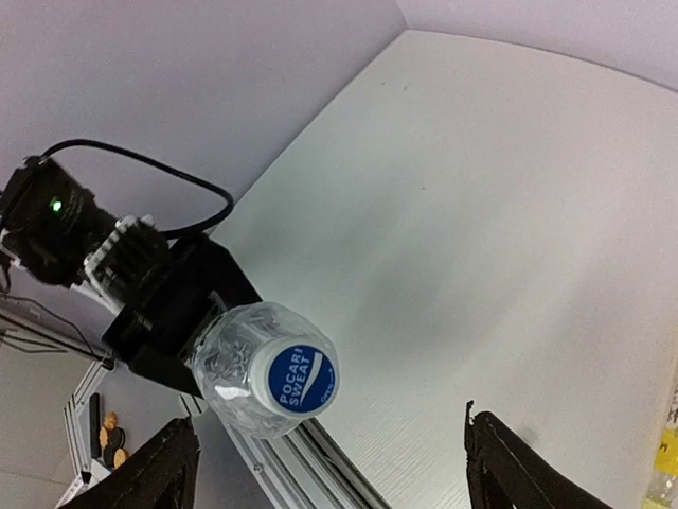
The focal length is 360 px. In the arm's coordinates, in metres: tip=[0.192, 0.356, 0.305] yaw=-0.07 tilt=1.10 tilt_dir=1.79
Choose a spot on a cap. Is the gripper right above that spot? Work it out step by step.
Cap: pixel (292, 371)
Spot straight below the gripper: (478, 441)
Offset right in the image ≈ -0.019 m
Offset up in the image ≈ 0.026 m
Image right, in the arm's axes = (cos(yaw), sin(yaw)) = (cos(-0.07), sin(-0.07)) = (0.998, -0.070)
Image up, in the arm's axes = (-sin(yaw), cos(yaw)) = (0.070, 0.998)
Move = offset right × image right + offset up × image up = -0.019 × (0.998, -0.070) + 0.026 × (0.070, 0.998) = (-0.017, 0.027) m
New position = tip + move = (0.192, 0.356) + (-0.017, 0.027) = (0.175, 0.383) m
Length of the move = √((-0.017)² + 0.027²) = 0.032 m
Lined up (within 0.02 m)? 0.032 ≥ 0.02, so no
